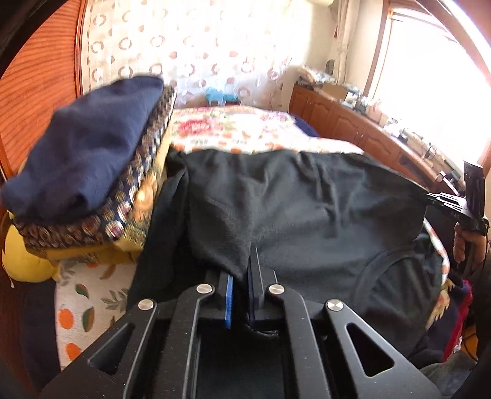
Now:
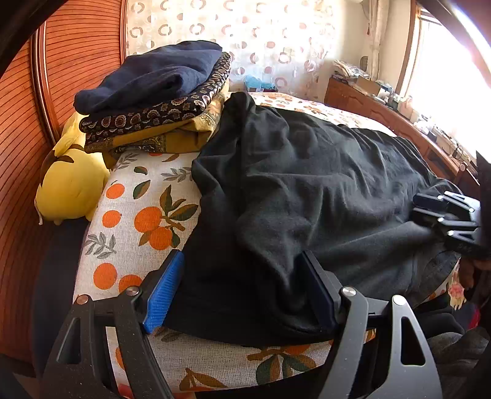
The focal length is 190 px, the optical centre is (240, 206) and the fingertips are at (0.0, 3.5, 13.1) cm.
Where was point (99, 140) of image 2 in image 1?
[34, 249]
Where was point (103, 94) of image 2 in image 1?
[23, 194]
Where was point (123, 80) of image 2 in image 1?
[44, 163]
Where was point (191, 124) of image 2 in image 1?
[114, 247]
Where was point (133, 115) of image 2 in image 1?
[54, 233]
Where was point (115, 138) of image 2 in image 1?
[48, 251]
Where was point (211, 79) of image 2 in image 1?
[138, 153]
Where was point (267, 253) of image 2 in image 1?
out of view
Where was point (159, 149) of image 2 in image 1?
[94, 262]
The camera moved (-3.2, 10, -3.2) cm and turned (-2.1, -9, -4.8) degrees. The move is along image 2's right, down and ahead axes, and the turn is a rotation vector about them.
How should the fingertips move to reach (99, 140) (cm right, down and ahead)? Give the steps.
Match in image 1: (34, 249)
Lens distortion: too large to triangulate
Depth by eye ≈ 16.7 cm
Right of the camera ≈ -16.6 cm
Down from the camera ≈ -7.8 cm
Offset = (right, down, depth) − fingertips = (-16.6, -7.8, 16.7) − (0.0, 3.5, 13.1) = (-16.6, -11.3, 3.6) cm
Is that point where the fingertips would close? no
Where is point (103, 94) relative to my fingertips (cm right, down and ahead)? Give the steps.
Match in image 1: (23, 194)
Lens distortion: too large to triangulate
Depth by eye ≈ 15.2 cm
Right of the camera ≈ -16.5 cm
Down from the camera ≈ -13.4 cm
Offset = (right, down, depth) − fingertips = (-16.5, -13.4, 15.2) − (0.0, 3.5, 13.1) = (-16.5, -16.9, 2.1) cm
Is that point where the fingertips would close? no
